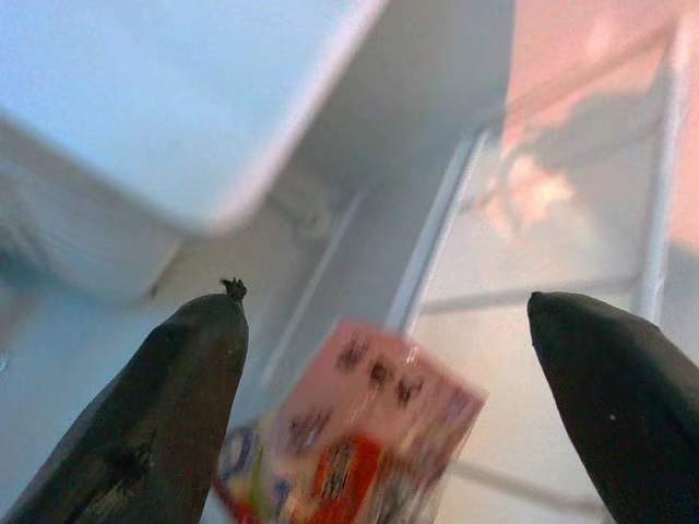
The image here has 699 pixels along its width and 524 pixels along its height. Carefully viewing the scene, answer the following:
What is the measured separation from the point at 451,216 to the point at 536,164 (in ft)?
0.183

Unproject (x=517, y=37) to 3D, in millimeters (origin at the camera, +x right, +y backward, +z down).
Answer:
(77, -207, -105)

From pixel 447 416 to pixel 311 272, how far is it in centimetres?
22.4

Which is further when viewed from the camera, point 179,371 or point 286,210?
point 286,210

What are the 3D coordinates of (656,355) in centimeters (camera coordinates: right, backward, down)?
(4.7, -6.8, 1.4)

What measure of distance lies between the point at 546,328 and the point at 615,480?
0.032 meters

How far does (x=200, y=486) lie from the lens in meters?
0.074

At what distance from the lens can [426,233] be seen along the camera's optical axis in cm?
26.3

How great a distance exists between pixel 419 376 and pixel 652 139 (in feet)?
0.583

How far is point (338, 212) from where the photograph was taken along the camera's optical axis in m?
0.363

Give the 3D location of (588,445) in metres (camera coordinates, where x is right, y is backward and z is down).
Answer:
(0.043, -0.080, 0.033)

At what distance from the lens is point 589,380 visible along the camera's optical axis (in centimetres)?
8.0

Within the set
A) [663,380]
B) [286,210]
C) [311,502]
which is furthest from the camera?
[286,210]

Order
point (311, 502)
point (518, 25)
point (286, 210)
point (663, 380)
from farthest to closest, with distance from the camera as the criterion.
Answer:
point (286, 210), point (518, 25), point (311, 502), point (663, 380)

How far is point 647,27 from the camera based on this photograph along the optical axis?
182mm

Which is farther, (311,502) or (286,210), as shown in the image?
(286,210)

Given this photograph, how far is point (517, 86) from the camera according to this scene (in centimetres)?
22.8

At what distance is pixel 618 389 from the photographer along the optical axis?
0.236ft

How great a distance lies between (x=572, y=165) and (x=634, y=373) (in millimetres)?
199

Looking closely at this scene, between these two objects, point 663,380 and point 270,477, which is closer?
point 663,380

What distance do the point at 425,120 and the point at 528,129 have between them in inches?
2.45

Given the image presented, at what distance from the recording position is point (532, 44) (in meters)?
0.207

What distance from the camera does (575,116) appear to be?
22.1 cm
